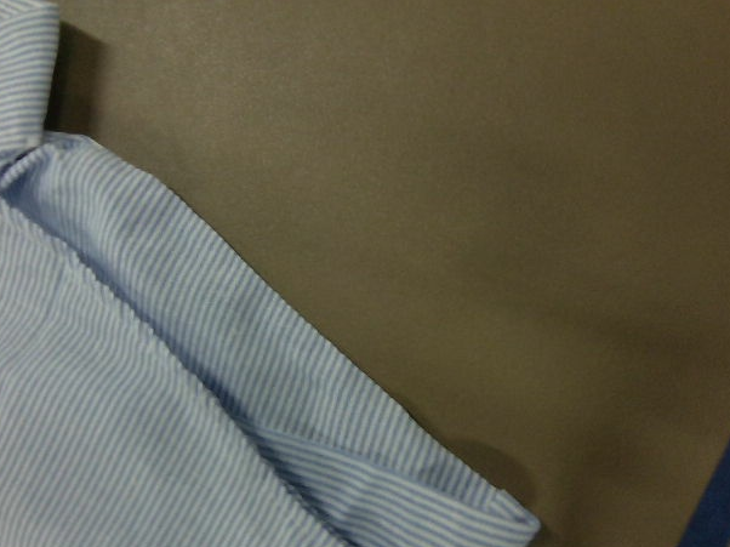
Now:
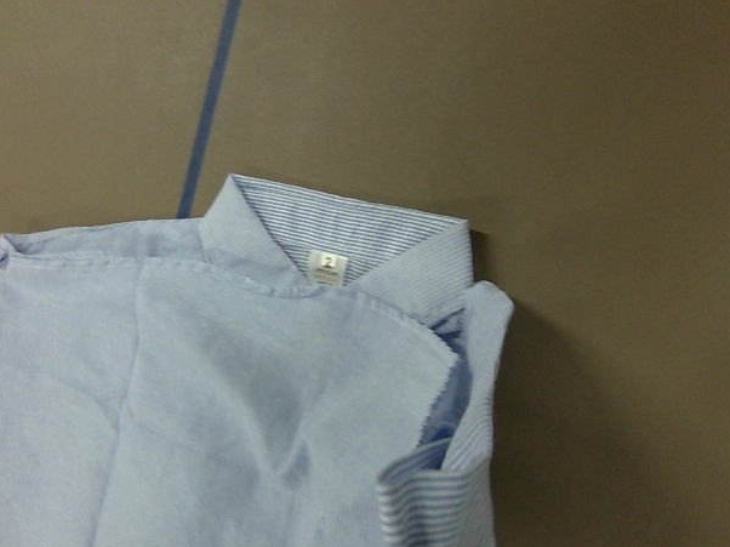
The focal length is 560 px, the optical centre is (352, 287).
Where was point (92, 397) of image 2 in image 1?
out of view
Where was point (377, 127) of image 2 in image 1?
out of view
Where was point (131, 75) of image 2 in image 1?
out of view
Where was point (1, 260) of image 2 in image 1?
out of view
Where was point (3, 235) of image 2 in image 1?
out of view
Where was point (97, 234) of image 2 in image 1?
out of view
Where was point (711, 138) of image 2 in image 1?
out of view
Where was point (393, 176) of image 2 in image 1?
out of view
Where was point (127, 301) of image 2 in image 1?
out of view
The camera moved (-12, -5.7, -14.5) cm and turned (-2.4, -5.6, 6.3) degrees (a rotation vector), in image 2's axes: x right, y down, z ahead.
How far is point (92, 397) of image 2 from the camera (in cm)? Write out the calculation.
Match in image 1: out of view, so can't triangulate
Depth by eye ≈ 41.9 cm
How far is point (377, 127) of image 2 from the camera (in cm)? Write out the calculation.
Match in image 1: out of view, so can't triangulate
Depth by eye ≈ 34.6 cm
